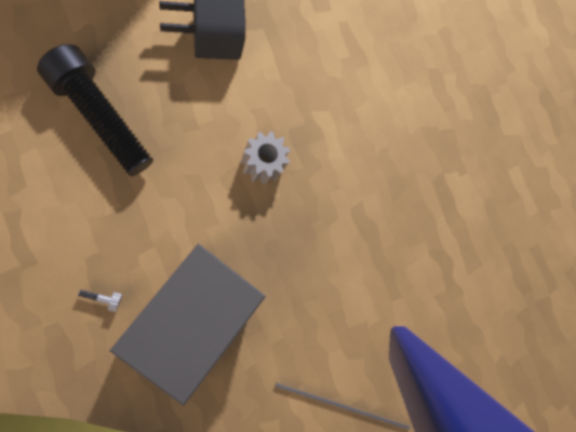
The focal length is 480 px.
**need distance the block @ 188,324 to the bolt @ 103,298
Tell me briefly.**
Best guess: 5.8 centimetres.

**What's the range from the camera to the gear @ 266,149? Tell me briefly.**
Looks like 27.5 centimetres.

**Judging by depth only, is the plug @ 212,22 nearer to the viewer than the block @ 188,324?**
no

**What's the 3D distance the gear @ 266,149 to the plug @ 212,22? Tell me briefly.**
~7.2 centimetres

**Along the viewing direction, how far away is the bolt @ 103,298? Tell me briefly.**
Estimated at 24.7 centimetres.

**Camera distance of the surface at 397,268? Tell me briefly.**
It's 28.9 centimetres away.

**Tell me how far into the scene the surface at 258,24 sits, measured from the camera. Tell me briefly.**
It's roughly 29.7 centimetres from the lens.

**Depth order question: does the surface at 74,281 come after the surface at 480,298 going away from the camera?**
no

